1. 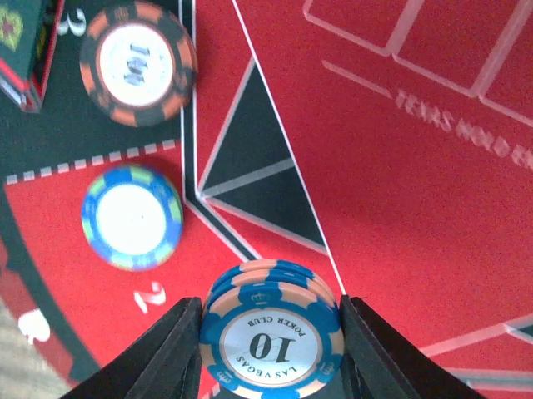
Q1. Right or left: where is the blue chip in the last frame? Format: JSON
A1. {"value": "left"}

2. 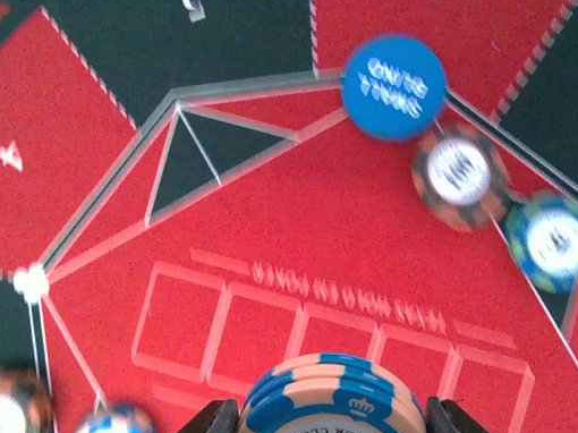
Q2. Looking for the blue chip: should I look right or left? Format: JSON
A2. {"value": "right"}

